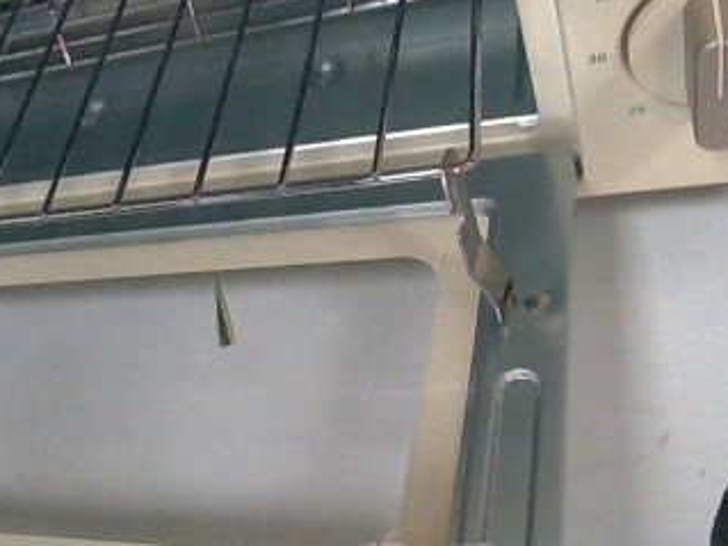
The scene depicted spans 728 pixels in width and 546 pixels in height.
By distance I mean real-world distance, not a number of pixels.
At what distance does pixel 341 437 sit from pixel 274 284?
0.214ft

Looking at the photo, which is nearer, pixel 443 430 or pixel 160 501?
pixel 443 430

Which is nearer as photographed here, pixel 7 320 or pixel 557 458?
pixel 557 458

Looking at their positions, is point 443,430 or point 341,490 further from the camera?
point 341,490

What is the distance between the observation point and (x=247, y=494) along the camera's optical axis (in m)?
0.27

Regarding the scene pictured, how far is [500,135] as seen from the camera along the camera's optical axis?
0.25 meters

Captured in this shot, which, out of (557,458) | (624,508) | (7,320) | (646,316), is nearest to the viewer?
(557,458)

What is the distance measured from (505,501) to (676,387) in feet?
0.25

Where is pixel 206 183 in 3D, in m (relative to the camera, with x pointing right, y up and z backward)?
(-0.049, 0.027, -0.278)

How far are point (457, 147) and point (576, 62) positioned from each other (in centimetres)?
4.2

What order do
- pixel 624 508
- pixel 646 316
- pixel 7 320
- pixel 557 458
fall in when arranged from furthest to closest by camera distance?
pixel 7 320 > pixel 646 316 > pixel 624 508 > pixel 557 458

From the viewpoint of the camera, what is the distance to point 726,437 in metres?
0.24

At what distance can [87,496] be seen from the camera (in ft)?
0.92

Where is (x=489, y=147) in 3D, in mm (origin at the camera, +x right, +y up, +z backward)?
(33, 33, -250)

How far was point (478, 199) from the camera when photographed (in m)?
0.25

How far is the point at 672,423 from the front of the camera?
24.5cm

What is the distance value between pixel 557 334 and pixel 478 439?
1.27 inches

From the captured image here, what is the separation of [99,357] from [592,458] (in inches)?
6.60

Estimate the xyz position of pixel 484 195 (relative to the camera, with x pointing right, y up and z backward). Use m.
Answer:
(0.032, 0.021, -0.252)

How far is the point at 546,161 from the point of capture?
251 mm

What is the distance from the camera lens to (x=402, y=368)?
276mm

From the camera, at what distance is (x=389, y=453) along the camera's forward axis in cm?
26.1

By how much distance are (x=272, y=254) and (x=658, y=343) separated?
0.363 ft
